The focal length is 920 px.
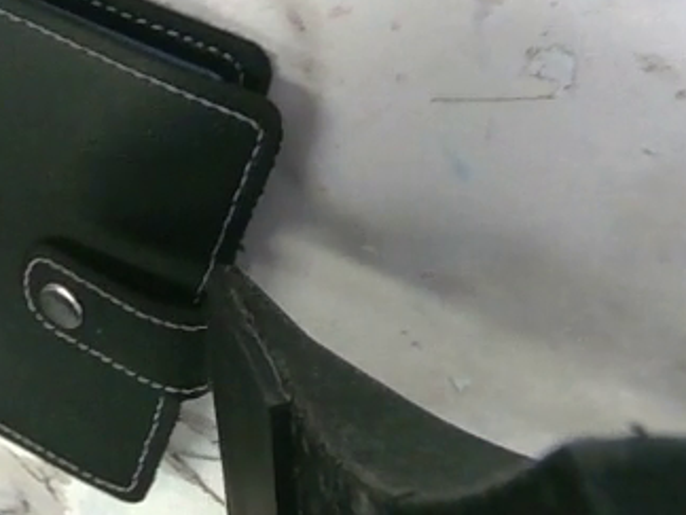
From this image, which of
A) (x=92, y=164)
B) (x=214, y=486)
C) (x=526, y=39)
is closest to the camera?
(x=526, y=39)

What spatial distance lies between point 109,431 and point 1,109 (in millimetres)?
72

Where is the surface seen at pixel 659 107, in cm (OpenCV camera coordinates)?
(4.1, -2.1, 13.4)

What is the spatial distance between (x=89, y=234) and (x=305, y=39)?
5.3cm

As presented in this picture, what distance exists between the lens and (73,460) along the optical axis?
0.653 feet

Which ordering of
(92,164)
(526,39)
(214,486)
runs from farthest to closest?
(214,486), (92,164), (526,39)

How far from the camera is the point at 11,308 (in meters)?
0.180

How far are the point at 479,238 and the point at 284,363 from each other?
60 mm

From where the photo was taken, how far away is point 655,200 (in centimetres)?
14.1

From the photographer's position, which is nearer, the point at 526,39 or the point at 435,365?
the point at 526,39

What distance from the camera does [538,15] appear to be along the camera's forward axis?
132 millimetres

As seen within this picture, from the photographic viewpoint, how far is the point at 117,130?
0.495 ft

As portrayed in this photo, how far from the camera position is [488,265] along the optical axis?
0.511 ft

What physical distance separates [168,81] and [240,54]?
1.3cm

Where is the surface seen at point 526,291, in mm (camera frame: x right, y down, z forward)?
(27, 5, 156)

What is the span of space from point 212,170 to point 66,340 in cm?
5.4

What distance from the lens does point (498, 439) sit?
17.3cm

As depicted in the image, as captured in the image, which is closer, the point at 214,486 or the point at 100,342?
the point at 100,342

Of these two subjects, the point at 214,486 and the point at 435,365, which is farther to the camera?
the point at 214,486

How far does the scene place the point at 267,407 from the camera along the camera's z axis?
99 millimetres

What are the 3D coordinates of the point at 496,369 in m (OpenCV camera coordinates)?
(0.024, 0.018, 0.166)

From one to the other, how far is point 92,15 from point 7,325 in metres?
0.070

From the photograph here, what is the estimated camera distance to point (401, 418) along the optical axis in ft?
0.295
